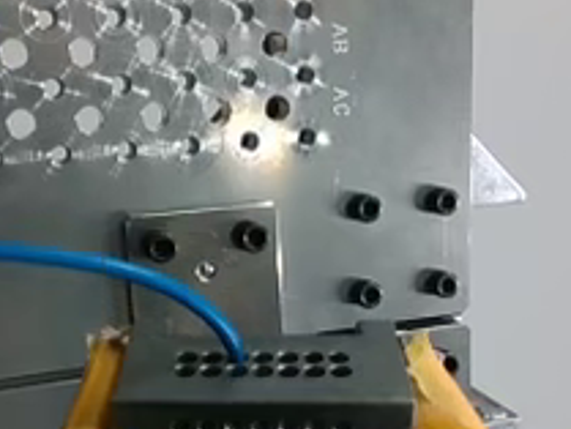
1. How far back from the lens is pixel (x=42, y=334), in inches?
Its depth is about 9.9 in.
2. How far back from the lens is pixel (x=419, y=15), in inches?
Its depth is about 11.0 in.
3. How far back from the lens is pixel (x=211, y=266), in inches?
Its depth is about 10.4 in.
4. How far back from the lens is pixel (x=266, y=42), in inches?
Its depth is about 10.4 in.
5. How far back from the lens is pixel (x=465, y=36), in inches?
Its depth is about 11.3 in.
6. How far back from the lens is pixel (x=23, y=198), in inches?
Its depth is about 9.6 in.
